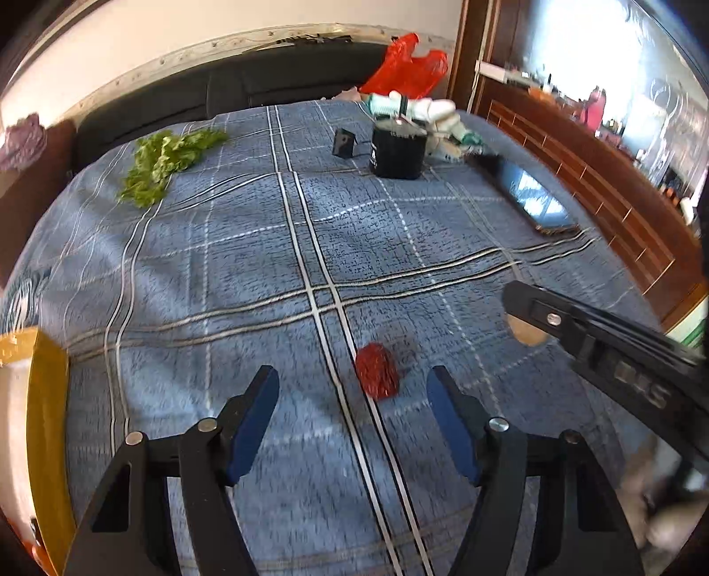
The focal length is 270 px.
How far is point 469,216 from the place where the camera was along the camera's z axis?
0.22 m

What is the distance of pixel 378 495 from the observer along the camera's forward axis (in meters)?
0.11

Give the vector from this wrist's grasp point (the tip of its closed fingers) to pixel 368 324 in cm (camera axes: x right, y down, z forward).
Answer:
(0.9, -1.9, 3.0)

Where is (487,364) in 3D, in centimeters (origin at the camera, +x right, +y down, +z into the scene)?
(8.3, 4.1, 15.0)

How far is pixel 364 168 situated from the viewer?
0.879ft

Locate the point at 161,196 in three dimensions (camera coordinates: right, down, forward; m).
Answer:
(-0.215, -0.114, 0.236)

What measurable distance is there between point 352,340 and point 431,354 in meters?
0.05

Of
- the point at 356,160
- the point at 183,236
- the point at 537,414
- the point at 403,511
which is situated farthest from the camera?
the point at 356,160

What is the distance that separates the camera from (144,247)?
185mm

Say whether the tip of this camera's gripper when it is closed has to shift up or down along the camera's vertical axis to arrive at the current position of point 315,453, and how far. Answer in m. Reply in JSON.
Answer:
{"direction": "down", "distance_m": 0.042}

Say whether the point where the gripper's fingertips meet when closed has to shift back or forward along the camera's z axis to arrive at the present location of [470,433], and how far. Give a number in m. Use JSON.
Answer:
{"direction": "back", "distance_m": 0.062}

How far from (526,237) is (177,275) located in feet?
0.98

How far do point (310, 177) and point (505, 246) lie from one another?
0.18 metres

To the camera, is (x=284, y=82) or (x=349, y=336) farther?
(x=284, y=82)

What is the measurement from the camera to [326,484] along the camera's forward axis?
110mm

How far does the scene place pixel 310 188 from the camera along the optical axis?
0.22 meters

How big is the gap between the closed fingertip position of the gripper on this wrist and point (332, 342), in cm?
2.8

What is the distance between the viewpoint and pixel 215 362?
0.14 metres

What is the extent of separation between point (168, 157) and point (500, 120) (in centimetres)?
119.6

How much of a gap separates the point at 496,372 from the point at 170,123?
1445 mm

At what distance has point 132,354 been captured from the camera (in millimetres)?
132

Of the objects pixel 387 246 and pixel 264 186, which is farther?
pixel 264 186

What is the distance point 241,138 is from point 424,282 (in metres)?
0.33

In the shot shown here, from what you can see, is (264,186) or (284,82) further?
(284,82)

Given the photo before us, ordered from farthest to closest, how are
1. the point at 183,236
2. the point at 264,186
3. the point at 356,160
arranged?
the point at 356,160 > the point at 264,186 > the point at 183,236

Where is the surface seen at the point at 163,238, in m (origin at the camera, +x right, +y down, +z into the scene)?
(-0.167, -0.053, 0.193)

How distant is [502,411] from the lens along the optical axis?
13.2cm
